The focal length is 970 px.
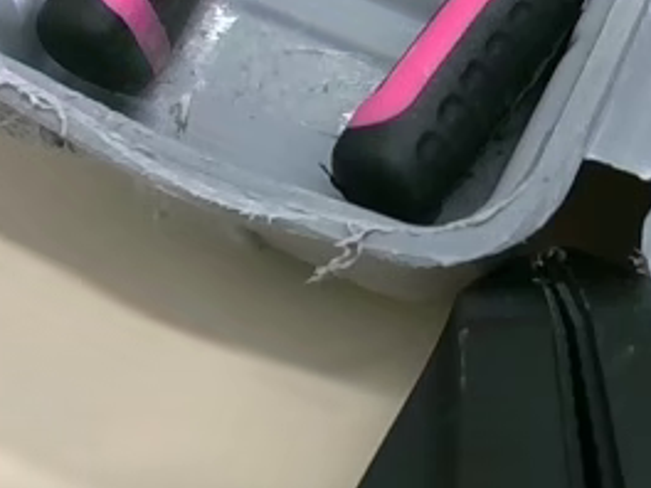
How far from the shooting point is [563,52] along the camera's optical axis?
9.8 cm

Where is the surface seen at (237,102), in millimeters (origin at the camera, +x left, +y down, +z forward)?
(9, -15, 104)

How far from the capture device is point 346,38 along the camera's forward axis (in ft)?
0.356

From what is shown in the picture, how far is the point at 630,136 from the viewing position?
0.280ft

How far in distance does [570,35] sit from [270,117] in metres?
0.033

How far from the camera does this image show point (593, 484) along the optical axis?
63 millimetres

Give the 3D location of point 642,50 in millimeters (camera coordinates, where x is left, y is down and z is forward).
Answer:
(-30, -19, 89)

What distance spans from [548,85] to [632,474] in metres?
0.042

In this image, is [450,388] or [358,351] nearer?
[450,388]

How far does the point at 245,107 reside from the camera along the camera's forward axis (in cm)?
10.4

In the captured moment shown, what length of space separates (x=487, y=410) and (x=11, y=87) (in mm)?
51

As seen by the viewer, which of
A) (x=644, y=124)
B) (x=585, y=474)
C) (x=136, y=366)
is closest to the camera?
(x=585, y=474)

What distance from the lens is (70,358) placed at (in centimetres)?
11.2

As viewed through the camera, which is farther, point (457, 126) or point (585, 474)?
point (457, 126)

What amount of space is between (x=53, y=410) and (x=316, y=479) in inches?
1.18

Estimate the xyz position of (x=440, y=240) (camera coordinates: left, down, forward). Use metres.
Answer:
(-0.009, 0.000, 0.079)

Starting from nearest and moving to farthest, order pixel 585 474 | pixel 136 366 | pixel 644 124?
pixel 585 474 < pixel 644 124 < pixel 136 366

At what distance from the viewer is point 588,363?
0.069 metres

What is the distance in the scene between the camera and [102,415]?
0.357 ft

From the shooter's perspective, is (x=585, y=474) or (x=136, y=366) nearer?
(x=585, y=474)

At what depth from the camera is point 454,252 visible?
78mm

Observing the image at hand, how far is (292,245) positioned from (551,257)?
0.072ft

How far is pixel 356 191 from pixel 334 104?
0.018 metres
